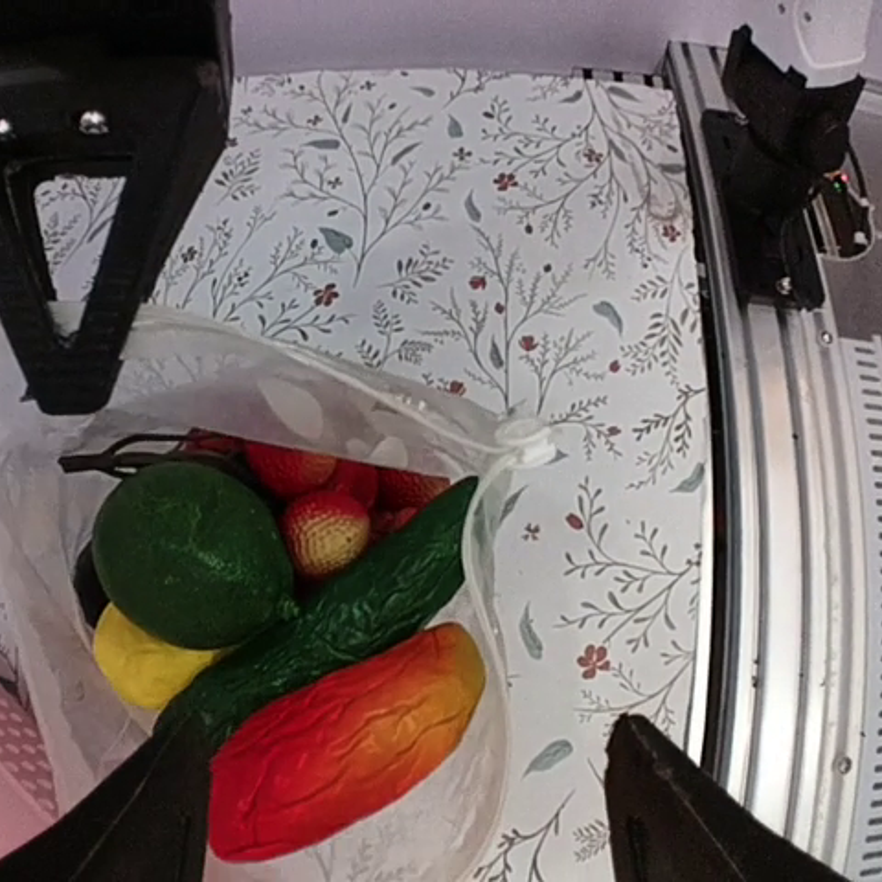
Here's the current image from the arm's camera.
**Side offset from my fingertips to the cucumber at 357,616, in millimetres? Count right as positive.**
-17

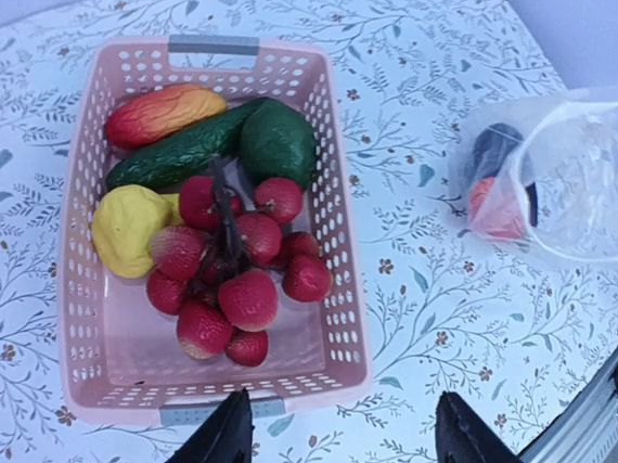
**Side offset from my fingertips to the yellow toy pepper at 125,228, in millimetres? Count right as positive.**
-153

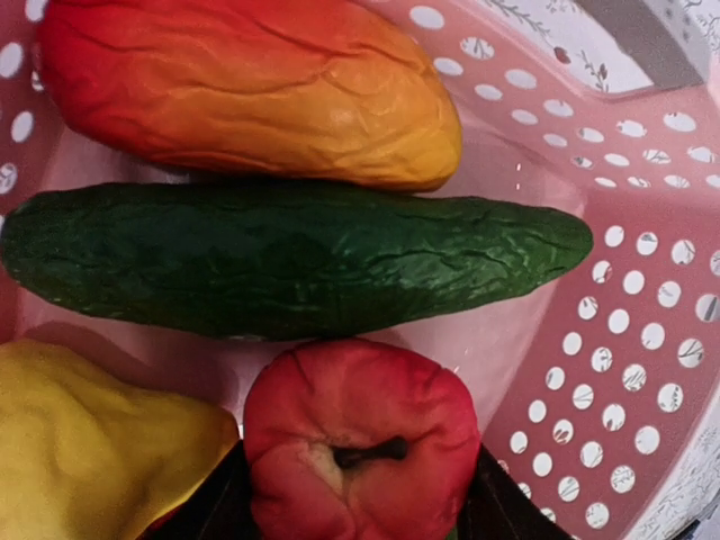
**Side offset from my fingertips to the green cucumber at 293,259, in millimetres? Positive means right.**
-14

